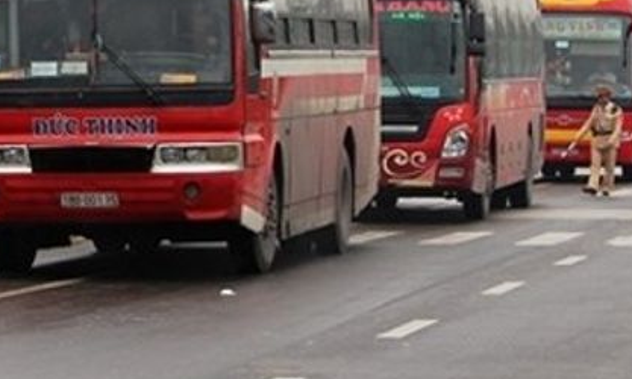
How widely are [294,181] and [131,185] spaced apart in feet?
9.06

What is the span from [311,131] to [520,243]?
170 inches

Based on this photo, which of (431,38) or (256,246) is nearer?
(256,246)

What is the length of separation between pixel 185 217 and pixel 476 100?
467 inches

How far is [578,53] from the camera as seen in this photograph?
167ft

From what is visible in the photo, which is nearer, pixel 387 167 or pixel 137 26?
pixel 137 26

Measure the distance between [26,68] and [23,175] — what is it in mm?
857

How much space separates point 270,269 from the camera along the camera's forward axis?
81.6 ft

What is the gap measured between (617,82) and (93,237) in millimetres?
27840

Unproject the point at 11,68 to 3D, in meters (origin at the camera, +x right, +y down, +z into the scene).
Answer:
(-2.44, -0.96, 23.12)

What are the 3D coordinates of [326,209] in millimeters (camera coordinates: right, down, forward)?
(99, 191, 27099)

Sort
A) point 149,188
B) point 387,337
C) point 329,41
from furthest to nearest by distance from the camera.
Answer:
1. point 329,41
2. point 149,188
3. point 387,337

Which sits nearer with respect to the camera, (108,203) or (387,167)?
(108,203)

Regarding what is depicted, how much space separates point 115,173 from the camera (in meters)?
22.8

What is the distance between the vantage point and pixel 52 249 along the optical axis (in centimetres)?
2834

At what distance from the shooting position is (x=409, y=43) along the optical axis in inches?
1354

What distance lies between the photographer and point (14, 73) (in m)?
23.1

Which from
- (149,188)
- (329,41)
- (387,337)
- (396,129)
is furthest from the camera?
(396,129)

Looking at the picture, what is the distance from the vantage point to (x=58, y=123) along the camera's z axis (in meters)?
22.9

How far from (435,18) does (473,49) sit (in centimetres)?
65

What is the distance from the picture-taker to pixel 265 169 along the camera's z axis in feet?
77.9

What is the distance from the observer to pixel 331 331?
18766 mm

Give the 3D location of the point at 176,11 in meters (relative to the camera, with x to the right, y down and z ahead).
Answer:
(-1.11, -1.42, 23.17)
